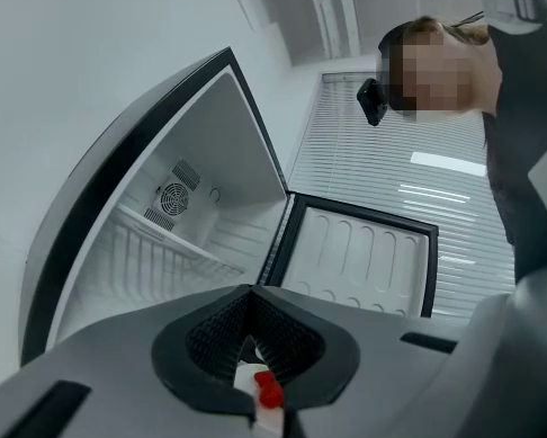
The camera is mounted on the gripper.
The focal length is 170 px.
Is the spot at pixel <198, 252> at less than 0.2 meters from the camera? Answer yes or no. No
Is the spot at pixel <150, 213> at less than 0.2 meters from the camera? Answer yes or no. No
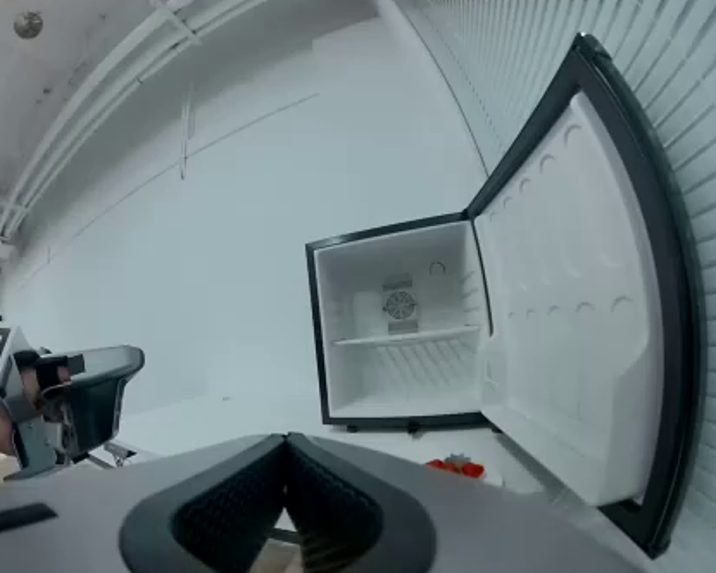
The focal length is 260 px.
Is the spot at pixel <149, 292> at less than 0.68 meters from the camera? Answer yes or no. No
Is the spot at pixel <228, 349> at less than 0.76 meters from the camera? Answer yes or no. No
